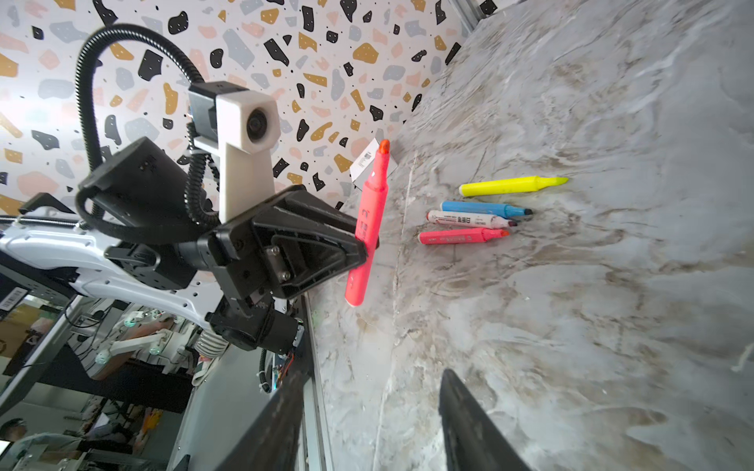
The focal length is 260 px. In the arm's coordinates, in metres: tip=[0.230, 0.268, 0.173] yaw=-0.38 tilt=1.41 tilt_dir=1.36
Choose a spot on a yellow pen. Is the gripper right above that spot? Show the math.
Yellow pen: pixel (530, 183)
Where the gripper would land: (550, 470)
Error right in the picture: about 0.088 m (measured parallel to the ground, though from here the point appears left of the landing spot)
Error up in the picture: about 0.204 m
Picture right, in the arm's axes = (cos(yaw), sin(yaw)) = (cos(-0.38), sin(-0.38)) = (0.929, -0.371)
Picture up, in the arm's axes = (-sin(yaw), cos(yaw)) = (0.371, 0.929)
Move = error right * picture right + error up * picture up = 0.088 * (0.929, -0.371) + 0.204 * (0.371, 0.929) = (0.157, 0.157) m
Target = tip + move = (0.230, 0.268) + (0.157, 0.157) = (0.387, 0.425) m
Distance to move = sqrt(0.157^2 + 0.157^2) = 0.222 m
Lined up (within 0.02 m)? 0.222 >= 0.02, so no
